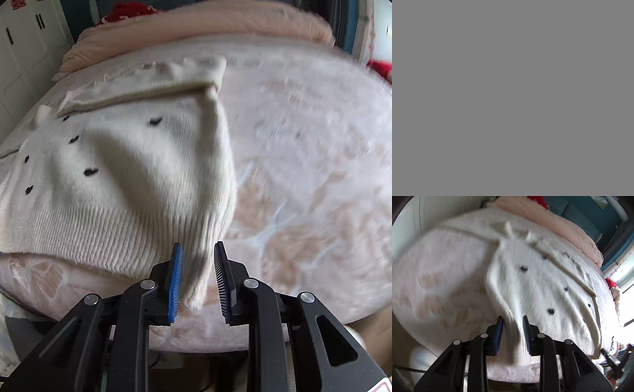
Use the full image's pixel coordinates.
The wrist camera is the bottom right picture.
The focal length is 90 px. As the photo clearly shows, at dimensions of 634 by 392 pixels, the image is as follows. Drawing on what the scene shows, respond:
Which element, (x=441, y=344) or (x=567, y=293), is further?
(x=567, y=293)

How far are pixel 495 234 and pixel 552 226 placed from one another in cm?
72.7

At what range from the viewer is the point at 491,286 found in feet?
0.532

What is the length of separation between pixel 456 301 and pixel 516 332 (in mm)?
114

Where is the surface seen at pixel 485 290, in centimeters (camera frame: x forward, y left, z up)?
(17.2, 5.1, 0.6)

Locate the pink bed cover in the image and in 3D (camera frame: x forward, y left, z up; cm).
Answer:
(437, 280), at (14.2, 15.3, 2.7)

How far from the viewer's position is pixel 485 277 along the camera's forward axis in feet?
0.569

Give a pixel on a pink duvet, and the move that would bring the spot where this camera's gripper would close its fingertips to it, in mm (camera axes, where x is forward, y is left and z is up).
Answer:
[558,226], offset (522, -454, 706)

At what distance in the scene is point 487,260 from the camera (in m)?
0.214

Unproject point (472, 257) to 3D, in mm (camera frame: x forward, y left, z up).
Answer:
(202, 99, 90)

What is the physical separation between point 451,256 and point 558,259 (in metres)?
0.385

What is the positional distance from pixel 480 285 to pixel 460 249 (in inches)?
5.20

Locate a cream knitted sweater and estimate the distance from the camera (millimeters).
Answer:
(543, 289), 221 millimeters

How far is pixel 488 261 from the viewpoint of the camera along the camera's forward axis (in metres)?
0.213

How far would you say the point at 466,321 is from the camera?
0.440ft

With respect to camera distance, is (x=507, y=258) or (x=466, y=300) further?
(x=507, y=258)

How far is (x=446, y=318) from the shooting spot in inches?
4.84

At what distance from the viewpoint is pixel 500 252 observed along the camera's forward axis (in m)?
0.234

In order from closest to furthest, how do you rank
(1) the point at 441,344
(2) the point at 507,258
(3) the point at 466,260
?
(1) the point at 441,344, (3) the point at 466,260, (2) the point at 507,258

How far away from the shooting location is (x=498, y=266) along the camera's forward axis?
20.3cm
